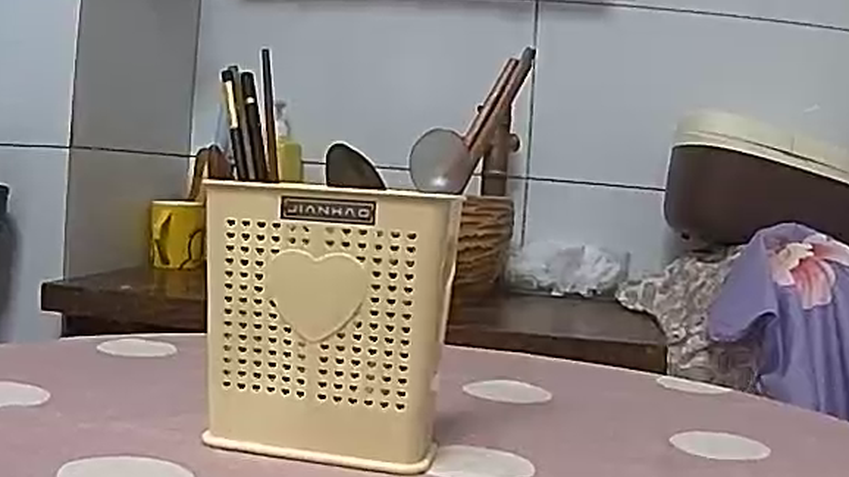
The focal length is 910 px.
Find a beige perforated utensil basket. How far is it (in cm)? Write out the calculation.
Pixel: (322, 288)
Edge pixels: (208, 315), (442, 336)
Apparent size = √((442 - 208)² + (336 - 315)²) = 235 px
True size ≈ 13.4 cm
Depth = focal length · true size / apparent size = 910 · 13.4 / 235 = 51.9 cm
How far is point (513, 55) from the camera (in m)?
1.44
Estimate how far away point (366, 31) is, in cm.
150.5
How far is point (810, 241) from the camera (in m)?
0.96
